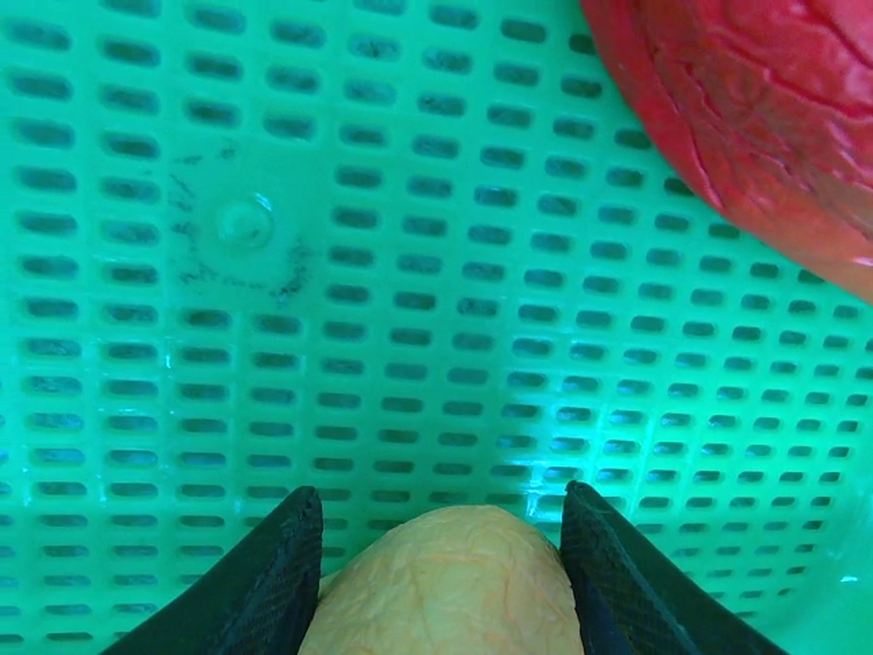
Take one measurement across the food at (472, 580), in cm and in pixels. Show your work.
Actual size ≈ 4.0 cm
Edge pixels: (329, 580), (568, 580)
Size in pixels = 568 − 329 = 239 px
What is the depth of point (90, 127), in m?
0.078
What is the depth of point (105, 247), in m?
0.083
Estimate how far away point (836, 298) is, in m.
0.111
